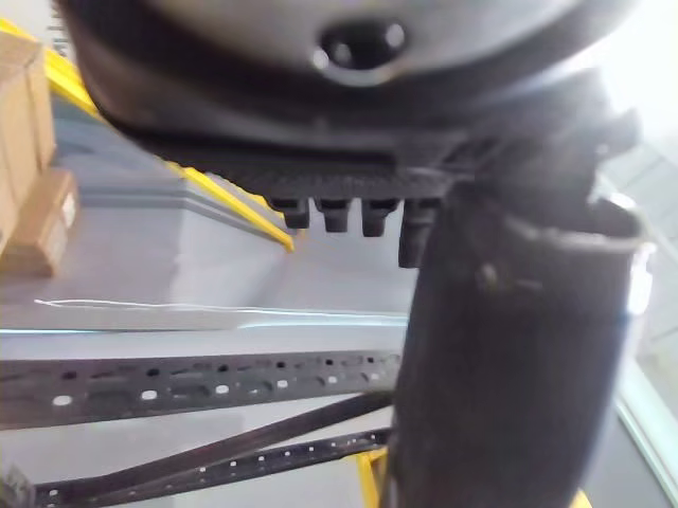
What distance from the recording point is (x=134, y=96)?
0.044m

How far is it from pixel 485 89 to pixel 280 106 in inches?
1.11

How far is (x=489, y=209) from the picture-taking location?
2.02 inches

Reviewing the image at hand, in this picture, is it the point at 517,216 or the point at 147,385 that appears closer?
the point at 517,216

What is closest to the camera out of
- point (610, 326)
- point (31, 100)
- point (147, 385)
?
point (610, 326)

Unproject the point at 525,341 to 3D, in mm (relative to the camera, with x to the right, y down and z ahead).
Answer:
(26, 10, 48)

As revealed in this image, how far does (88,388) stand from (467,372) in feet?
1.082

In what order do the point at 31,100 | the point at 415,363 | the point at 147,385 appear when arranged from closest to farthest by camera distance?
the point at 415,363 → the point at 147,385 → the point at 31,100

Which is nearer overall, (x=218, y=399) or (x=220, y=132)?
(x=220, y=132)

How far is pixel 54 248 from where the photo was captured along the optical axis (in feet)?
3.432

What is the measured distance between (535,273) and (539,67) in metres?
0.028

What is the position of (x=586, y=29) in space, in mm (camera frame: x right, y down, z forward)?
(30, -31, 40)

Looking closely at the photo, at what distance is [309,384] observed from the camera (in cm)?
36.2

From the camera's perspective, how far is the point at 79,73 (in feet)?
0.147

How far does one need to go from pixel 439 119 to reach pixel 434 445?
5.9cm

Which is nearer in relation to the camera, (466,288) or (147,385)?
(466,288)

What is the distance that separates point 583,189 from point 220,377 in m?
0.339

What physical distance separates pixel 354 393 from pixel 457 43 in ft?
1.320

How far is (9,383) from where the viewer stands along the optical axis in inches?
9.47

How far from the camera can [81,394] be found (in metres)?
0.261

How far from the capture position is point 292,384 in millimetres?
352

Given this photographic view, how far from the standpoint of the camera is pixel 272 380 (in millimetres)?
342

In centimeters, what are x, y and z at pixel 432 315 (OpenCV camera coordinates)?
(1.5, 0.8, 5.9)
